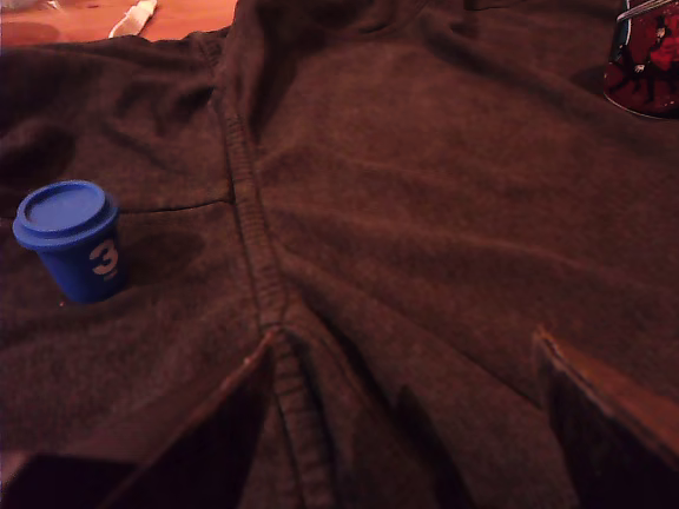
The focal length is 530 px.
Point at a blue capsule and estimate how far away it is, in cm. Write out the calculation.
Pixel: (71, 238)
Opposite edges: (38, 189), (122, 284)
Span in pixels = sqrt((122 - 38)^2 + (284 - 189)^2) = 127 px
Physical span: about 4.8 cm
Depth = focal length * physical span / span in pixels = 530 * 4.8 / 127 = 20.0 cm
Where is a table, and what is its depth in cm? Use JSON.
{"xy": [189, 5], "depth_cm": 48.2}
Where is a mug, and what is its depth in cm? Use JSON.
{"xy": [673, 44], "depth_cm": 33.3}
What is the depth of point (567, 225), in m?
0.27
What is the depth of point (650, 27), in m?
0.34
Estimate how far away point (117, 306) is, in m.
0.22
